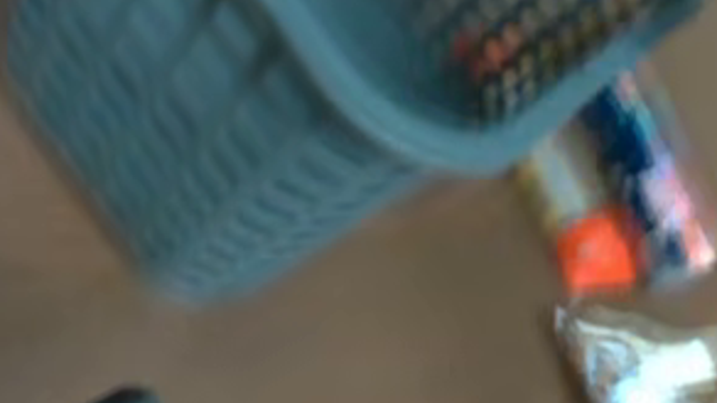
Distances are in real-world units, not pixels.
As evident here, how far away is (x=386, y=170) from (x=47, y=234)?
256 millimetres

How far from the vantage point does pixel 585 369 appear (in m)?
0.674

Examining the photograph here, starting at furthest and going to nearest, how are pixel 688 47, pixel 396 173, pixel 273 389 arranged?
1. pixel 688 47
2. pixel 273 389
3. pixel 396 173

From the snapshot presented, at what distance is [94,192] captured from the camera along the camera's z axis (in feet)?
1.649

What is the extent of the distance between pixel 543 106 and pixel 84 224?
12.16 inches

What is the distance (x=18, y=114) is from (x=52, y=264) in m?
0.105

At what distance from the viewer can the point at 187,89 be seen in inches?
15.14

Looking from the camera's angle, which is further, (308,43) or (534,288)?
(534,288)

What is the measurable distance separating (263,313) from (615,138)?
0.485 meters

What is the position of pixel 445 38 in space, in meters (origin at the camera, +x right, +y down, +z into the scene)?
(0.082, -0.152, 0.731)

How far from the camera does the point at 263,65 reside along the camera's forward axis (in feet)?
1.118

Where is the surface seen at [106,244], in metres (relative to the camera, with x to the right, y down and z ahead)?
(-0.154, 0.026, 0.531)

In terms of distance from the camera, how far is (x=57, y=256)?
511mm

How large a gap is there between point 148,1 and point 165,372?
0.239 m

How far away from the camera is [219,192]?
41.3 centimetres

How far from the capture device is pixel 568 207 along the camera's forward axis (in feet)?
2.495

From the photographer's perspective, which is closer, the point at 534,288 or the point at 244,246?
the point at 244,246

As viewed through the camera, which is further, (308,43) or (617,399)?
(617,399)

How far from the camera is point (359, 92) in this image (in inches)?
11.96

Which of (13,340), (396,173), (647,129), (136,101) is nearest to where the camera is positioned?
(396,173)

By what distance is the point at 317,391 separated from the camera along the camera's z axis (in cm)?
56.0

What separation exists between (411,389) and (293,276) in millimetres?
121

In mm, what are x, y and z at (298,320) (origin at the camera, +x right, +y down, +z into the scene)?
(-39, 83, 579)
